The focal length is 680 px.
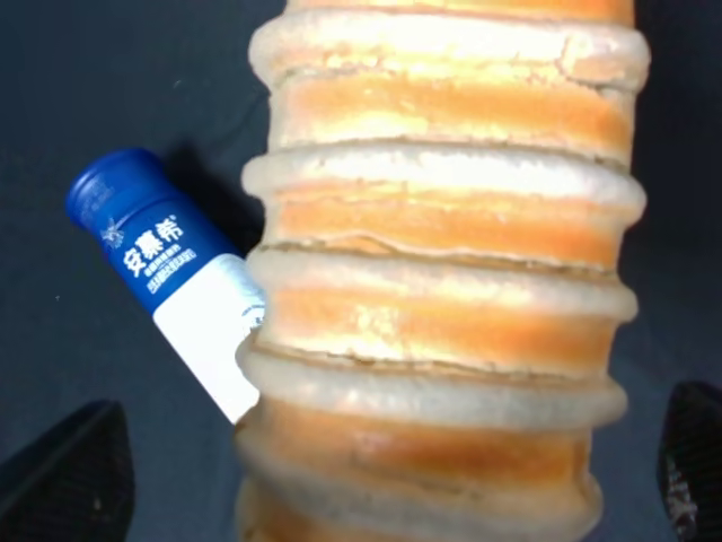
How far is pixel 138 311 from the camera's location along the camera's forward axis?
1.039ft

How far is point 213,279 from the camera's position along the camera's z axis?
0.880ft

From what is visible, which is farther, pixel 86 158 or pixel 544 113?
pixel 86 158

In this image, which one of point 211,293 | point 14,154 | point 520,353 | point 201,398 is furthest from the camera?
point 14,154

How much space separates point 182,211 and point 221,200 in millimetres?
34

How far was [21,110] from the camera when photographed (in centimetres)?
33.8

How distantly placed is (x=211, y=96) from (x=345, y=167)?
239 mm

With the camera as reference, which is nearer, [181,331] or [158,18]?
[181,331]

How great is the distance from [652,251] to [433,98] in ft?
0.681

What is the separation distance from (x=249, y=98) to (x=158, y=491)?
0.180m

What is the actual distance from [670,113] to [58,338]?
28.8 cm

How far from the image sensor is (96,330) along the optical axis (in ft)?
1.046

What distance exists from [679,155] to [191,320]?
0.683ft

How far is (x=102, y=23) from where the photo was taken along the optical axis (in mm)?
334

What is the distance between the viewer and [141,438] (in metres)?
0.307

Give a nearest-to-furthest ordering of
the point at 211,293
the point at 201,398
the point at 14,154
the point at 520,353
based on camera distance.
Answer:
the point at 520,353 → the point at 211,293 → the point at 201,398 → the point at 14,154

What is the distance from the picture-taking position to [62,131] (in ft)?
1.089

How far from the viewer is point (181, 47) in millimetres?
324

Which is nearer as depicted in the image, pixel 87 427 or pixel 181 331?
pixel 87 427

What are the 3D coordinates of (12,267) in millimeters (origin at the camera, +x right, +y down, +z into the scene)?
(-169, -4, 330)

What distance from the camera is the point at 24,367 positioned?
0.321 m

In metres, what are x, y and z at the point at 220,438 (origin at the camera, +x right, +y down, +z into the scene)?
(-0.064, 0.071, 0.301)

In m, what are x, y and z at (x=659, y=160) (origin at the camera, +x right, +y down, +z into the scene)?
(0.120, -0.047, 0.284)
